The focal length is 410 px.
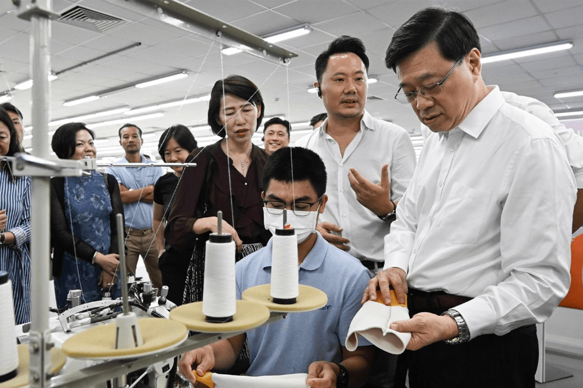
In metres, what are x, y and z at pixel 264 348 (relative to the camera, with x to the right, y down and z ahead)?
(-0.09, 0.51, 1.36)

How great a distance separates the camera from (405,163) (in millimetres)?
1852

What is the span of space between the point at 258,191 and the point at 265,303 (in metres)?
0.70

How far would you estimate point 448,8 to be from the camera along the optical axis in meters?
1.17

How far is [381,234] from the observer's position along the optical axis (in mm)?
1825

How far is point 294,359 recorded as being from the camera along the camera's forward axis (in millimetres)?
1313

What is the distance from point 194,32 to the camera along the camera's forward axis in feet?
3.76

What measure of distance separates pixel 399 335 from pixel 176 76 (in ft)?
21.2

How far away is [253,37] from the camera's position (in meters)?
1.29

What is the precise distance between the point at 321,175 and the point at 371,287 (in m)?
0.47

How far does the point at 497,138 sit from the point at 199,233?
39.5 inches

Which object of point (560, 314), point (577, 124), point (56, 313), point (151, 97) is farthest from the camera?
point (151, 97)

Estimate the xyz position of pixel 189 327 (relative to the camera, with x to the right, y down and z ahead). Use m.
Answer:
(-0.22, 0.28, 0.87)

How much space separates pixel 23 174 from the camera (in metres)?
0.65

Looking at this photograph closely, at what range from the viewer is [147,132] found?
7.19m

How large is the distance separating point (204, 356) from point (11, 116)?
1.66m

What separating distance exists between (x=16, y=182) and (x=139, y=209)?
635 millimetres

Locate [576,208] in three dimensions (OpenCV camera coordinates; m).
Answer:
(0.95, 0.05, 1.36)

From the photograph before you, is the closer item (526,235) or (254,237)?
(526,235)

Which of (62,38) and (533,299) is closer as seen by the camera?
(533,299)

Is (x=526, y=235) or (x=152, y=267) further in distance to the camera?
(x=152, y=267)

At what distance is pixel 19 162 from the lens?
2.14 ft

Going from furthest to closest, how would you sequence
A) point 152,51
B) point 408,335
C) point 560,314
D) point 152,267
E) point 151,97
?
point 151,97 → point 152,51 → point 560,314 → point 152,267 → point 408,335
